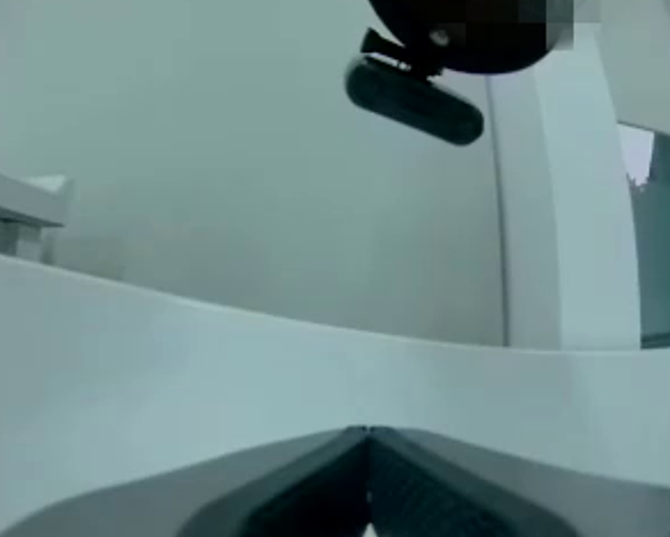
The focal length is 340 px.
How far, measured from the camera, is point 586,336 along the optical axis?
1.660ft

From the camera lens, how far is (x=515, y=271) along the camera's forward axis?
65.4 cm

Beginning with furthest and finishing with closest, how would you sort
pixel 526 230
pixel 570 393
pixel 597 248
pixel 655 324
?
1. pixel 655 324
2. pixel 526 230
3. pixel 597 248
4. pixel 570 393

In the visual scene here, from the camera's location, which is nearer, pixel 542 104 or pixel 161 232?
pixel 542 104

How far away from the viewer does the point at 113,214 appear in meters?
0.66

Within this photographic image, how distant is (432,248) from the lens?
0.69m

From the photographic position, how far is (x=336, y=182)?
2.265 ft

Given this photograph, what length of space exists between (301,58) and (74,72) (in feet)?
1.87

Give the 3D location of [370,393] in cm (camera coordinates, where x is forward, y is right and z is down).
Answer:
(44.6, 4.5, 16.8)

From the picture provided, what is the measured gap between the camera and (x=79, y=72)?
692 millimetres

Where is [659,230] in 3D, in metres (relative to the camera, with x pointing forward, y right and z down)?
(0.962, 1.200, -0.139)

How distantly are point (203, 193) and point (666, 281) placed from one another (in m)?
1.51

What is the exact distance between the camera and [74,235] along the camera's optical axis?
653 millimetres

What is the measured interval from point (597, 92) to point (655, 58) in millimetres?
650

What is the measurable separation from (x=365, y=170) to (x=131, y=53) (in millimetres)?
637

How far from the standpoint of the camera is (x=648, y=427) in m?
0.46

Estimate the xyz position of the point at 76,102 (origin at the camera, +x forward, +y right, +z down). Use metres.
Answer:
(0.684, -0.617, -0.383)

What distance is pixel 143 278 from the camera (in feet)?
2.14

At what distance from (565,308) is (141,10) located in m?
1.17

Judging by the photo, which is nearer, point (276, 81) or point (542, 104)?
point (542, 104)

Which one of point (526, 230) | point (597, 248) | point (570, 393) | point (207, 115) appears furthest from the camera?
point (207, 115)

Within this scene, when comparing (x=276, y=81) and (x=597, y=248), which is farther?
(x=276, y=81)

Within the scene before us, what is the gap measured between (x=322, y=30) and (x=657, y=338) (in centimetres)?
139.1
